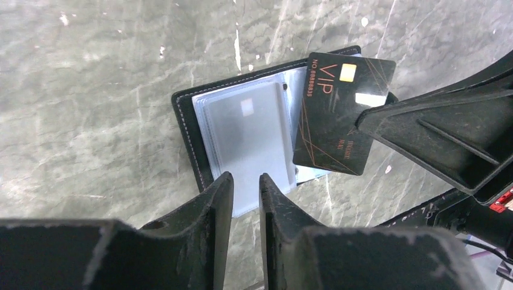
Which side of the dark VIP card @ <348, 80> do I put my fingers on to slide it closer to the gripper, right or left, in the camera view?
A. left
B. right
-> B.
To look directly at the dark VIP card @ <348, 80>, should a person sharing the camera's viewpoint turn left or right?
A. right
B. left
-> A.
